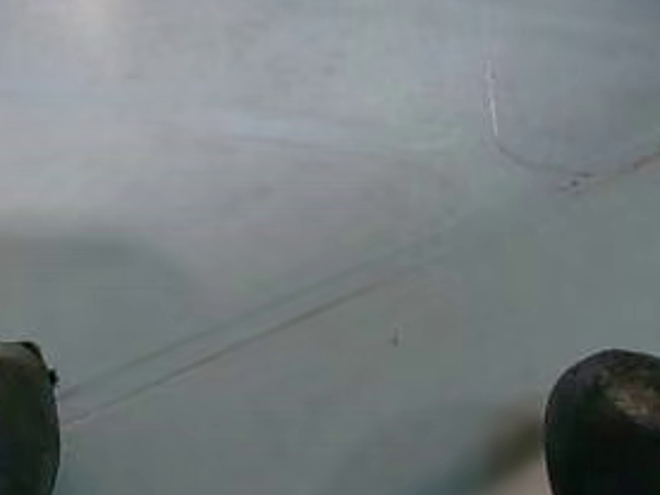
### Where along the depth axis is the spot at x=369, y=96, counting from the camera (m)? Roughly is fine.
0.17 m

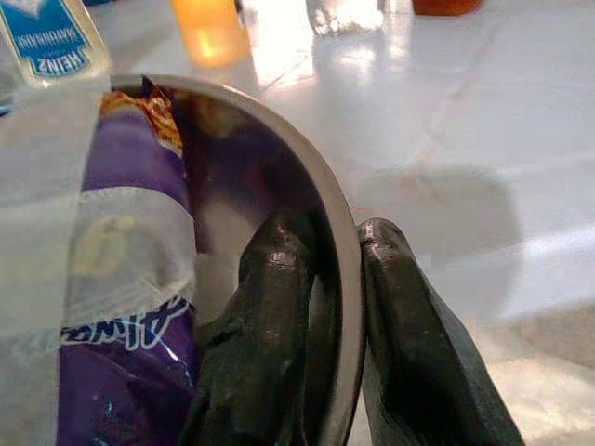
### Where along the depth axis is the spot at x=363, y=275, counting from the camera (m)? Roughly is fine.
0.08 m

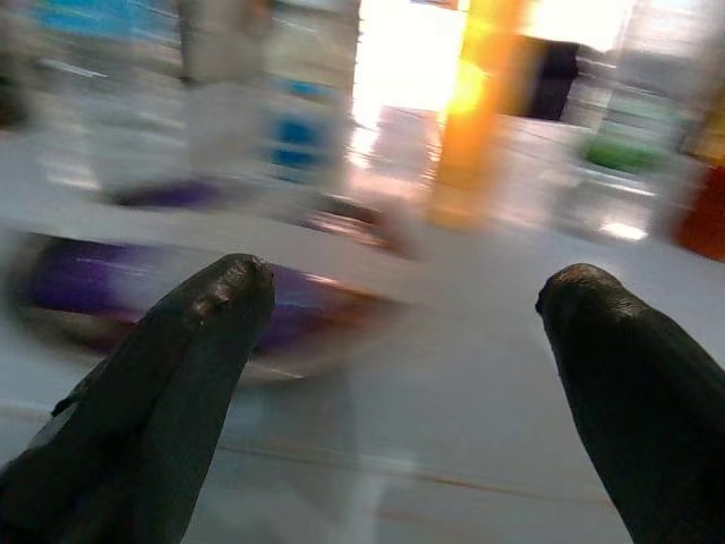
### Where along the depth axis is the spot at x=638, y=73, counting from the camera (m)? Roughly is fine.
0.27 m

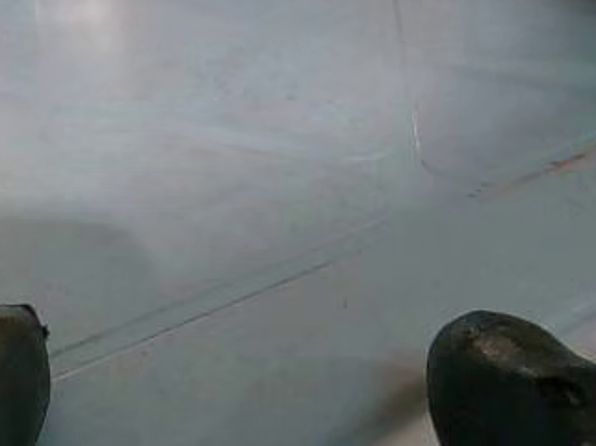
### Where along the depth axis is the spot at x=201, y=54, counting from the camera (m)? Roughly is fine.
0.19 m

